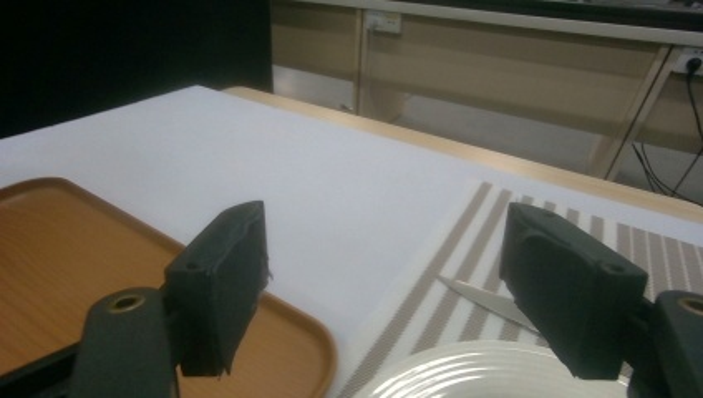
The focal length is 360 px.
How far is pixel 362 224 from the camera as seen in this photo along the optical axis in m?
0.353

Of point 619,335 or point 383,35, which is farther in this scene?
point 383,35

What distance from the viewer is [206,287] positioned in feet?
0.213

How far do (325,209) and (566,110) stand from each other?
158.1 centimetres

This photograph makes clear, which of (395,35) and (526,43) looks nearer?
(526,43)

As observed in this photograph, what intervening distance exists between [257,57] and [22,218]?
130.1 centimetres

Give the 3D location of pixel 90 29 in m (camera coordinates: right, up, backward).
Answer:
(-0.631, 0.411, -0.867)

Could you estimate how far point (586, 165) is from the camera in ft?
5.561

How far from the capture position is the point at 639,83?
1.402m

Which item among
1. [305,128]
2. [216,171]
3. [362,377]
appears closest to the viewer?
[362,377]

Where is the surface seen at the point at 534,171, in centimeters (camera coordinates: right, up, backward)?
(24.5, 3.6, -47.8)

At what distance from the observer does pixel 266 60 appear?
153.7 cm

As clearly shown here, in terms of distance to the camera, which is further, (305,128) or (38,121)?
(38,121)

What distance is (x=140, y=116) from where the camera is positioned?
1.808 ft

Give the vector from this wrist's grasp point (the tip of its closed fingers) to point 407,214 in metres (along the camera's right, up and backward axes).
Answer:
(0.049, -0.010, -0.257)

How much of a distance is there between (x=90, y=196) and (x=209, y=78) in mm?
1029

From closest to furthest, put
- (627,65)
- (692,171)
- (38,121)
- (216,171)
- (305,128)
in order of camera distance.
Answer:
(216,171)
(305,128)
(38,121)
(627,65)
(692,171)

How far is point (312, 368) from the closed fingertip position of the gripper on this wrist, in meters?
0.151

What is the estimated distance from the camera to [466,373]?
197 mm

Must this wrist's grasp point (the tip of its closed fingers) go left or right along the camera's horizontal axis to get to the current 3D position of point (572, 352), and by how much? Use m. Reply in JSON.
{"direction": "right", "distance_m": 0.035}

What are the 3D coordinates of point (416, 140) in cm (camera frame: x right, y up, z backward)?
(10.0, 8.8, -54.5)

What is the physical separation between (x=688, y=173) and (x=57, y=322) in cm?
207.9

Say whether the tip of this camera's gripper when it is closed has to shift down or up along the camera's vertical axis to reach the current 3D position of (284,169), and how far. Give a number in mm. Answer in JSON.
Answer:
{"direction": "up", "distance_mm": 41}

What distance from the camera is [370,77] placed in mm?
1980

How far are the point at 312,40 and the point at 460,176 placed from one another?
1.887 m

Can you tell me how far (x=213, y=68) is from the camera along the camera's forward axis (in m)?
1.268

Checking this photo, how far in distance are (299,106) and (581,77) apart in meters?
1.377
